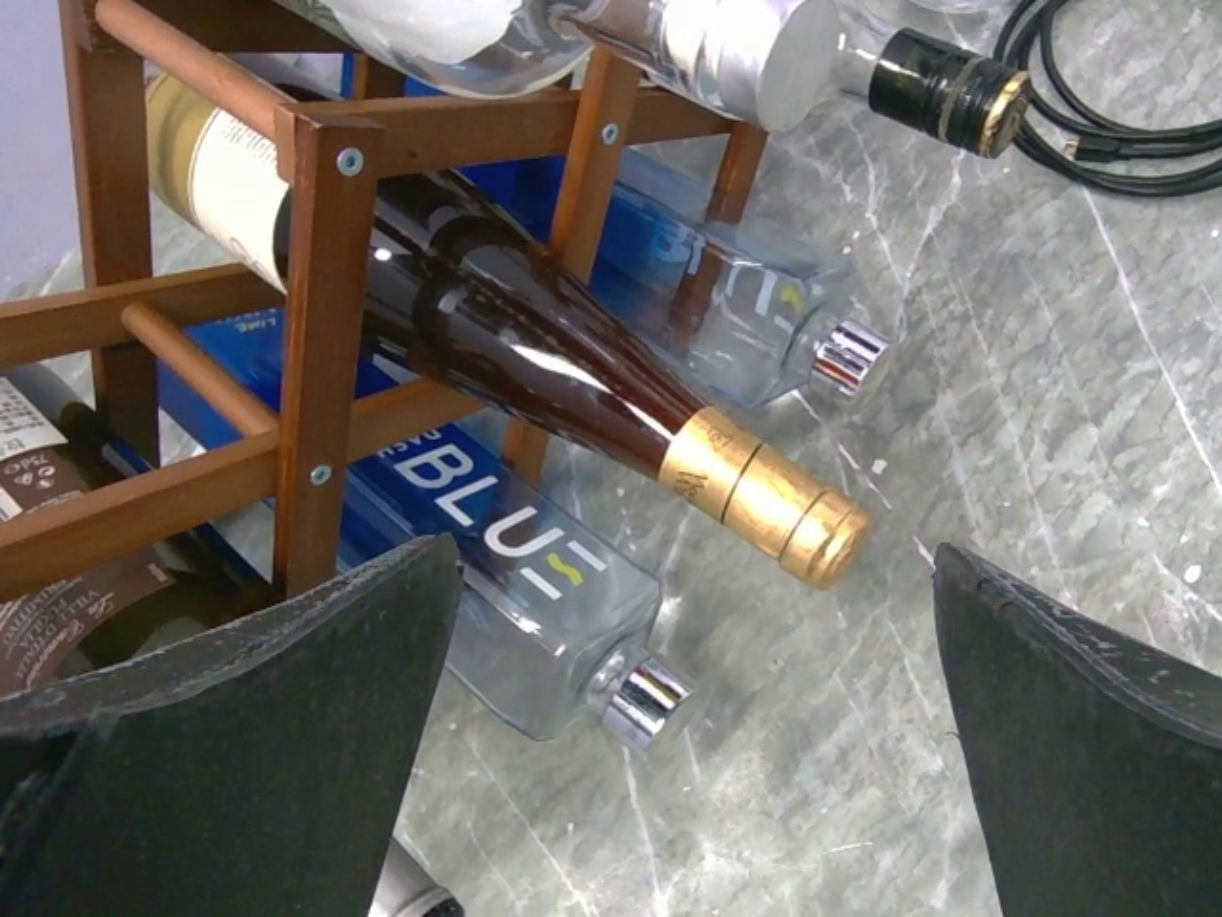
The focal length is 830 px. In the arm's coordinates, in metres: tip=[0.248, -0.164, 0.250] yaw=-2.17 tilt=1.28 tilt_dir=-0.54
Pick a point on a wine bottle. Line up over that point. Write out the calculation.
Wine bottle: at (760, 58)
Going straight down, the gripper lands at: (806, 703)
Offset right in the picture: about 0.013 m, ignoring height (the point only appears left of the landing spot because of the viewpoint)
Offset up in the picture: about 0.116 m
Picture right, in the arm's axes = (cos(yaw), sin(yaw)) = (cos(-2.17), sin(-2.17)) = (-0.564, -0.826)
Picture up, in the arm's axes = (-sin(yaw), cos(yaw)) = (0.826, -0.564)
Move = offset right * picture right + offset up * picture up = 0.013 * (-0.564, -0.826) + 0.116 * (0.826, -0.564) = (0.088, -0.076) m
New position = tip + move = (0.248, -0.164) + (0.088, -0.076) = (0.336, -0.240) m
Distance to move = sqrt(0.088^2 + (-0.076)^2) = 0.116 m
Lined up before the move (within 0.02 m)? 0.116 >= 0.02, so no
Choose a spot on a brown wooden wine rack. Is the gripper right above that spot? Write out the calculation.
Brown wooden wine rack: at (119, 319)
Going straight down, the gripper lands at: (806, 703)
Offset right in the picture: about -0.236 m
Offset up in the picture: about 0.119 m
Picture right, in the arm's axes = (cos(yaw), sin(yaw)) = (cos(-2.17), sin(-2.17)) = (-0.564, -0.826)
Picture up, in the arm's axes = (-sin(yaw), cos(yaw)) = (0.826, -0.564)
Move = offset right * picture right + offset up * picture up = -0.236 * (-0.564, -0.826) + 0.119 * (0.826, -0.564) = (0.231, 0.128) m
New position = tip + move = (0.248, -0.164) + (0.231, 0.128) = (0.479, -0.036) m
Distance to move = sqrt(0.231^2 + 0.128^2) = 0.264 m
Lined up (within 0.02 m)? 0.264 >= 0.02, so no
